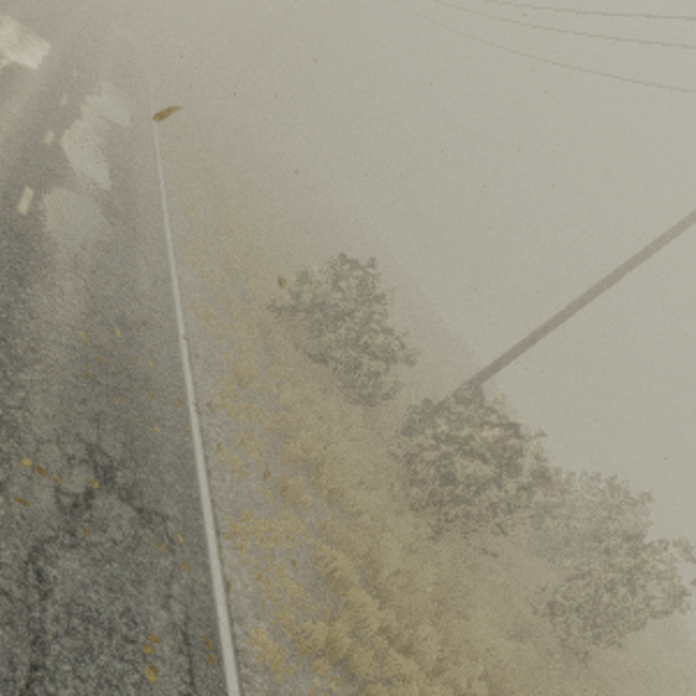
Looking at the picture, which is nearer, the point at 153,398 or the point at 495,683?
the point at 153,398

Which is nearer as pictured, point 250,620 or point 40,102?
point 250,620

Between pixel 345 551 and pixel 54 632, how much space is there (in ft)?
19.5

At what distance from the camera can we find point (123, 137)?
932 inches

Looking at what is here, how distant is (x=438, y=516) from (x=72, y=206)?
1015 centimetres

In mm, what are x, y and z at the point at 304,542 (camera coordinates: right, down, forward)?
(-696, 3026, 11317)

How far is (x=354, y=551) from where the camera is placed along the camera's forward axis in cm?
1122

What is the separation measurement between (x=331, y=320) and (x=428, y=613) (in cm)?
880

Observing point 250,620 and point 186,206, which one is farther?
point 186,206

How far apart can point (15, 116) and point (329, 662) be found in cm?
1449

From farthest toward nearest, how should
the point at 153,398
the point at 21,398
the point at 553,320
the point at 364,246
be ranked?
1. the point at 364,246
2. the point at 553,320
3. the point at 153,398
4. the point at 21,398

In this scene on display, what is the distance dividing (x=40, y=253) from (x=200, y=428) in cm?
407

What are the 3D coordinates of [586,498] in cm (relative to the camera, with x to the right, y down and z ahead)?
(580, 388, 1985)

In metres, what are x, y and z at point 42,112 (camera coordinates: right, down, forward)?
(-8.04, -6.20, 19.04)

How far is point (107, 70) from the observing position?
31.6m

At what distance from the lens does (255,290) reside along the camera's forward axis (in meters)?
21.2

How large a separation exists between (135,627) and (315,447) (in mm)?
7526

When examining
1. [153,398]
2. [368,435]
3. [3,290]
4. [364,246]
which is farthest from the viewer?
[364,246]
